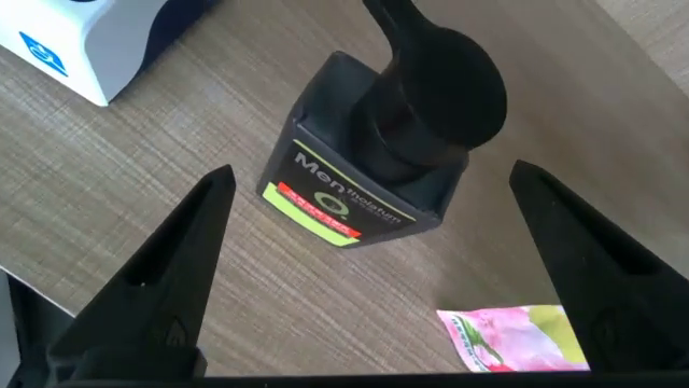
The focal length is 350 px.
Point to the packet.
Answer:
(517, 334)

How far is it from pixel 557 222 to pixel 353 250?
0.131 m

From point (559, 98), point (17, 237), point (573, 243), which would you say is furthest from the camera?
point (559, 98)

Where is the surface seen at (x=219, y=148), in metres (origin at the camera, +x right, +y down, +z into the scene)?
(-0.070, -0.025, 0.199)

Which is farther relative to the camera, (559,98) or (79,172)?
(559,98)

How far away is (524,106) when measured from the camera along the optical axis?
292mm

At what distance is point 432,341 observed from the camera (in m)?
0.217

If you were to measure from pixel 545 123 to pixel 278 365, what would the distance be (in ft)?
0.914

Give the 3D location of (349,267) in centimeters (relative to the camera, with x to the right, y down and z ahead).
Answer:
(0.4, 4.6, 20.9)

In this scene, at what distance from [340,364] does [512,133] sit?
0.709 feet

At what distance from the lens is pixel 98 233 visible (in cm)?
17.0

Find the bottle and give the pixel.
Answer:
(376, 162)

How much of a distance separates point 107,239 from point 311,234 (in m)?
0.103

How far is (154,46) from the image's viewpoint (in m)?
0.185

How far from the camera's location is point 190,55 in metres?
0.203

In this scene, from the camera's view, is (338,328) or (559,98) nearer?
(338,328)

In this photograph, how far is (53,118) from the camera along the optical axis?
0.570 ft

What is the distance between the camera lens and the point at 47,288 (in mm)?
159

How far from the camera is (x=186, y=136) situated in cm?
19.4
